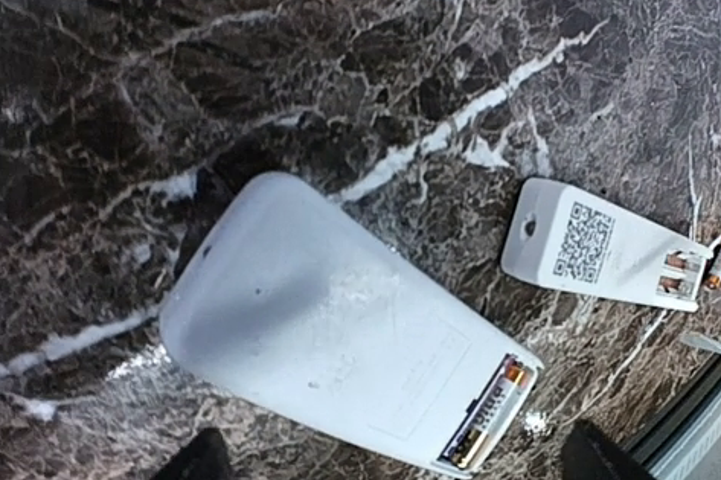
Operator: Can you tell me whether moving the gripper 0.17 m forward would bring its fingertips beyond the QR label located at (x=590, y=227)? Answer yes or no.
Robot: yes
Operator: As pictured, is the QR label located at (x=590, y=227) to the left or the right of the gripper fingers?
Robot: right
